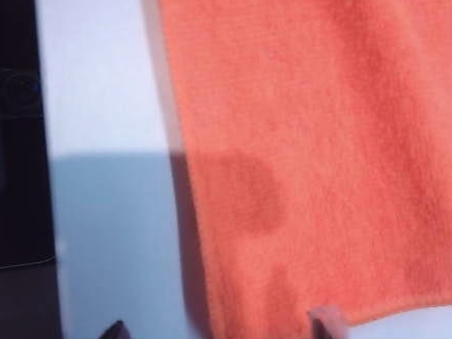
<question>As the image shows it, is the cloth at (375, 105) left or right of the dark strip at (7, 105)? Format: JSON</question>
<answer>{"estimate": "right"}</answer>
<question>Would a 10 cm advance of the gripper push its fingertips past the spot where they're even with the dark strip at (7, 105)? Format: JSON</question>
<answer>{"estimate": true}</answer>
<question>Moving 20 cm along the pointing direction, do the gripper's fingertips undershoot the cloth at (375, 105)? Format: JSON</question>
<answer>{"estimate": false}</answer>
